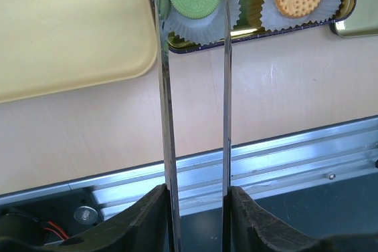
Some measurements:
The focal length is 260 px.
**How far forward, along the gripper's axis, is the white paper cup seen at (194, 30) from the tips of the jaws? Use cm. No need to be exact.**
17 cm.

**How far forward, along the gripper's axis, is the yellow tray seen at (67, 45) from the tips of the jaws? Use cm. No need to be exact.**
17 cm.

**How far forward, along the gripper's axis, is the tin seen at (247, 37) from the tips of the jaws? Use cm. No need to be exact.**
16 cm.

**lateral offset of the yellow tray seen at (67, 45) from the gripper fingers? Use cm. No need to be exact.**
Left 13 cm.

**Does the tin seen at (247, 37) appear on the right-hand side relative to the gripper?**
Yes.

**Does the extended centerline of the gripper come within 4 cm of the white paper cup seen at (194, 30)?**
Yes.

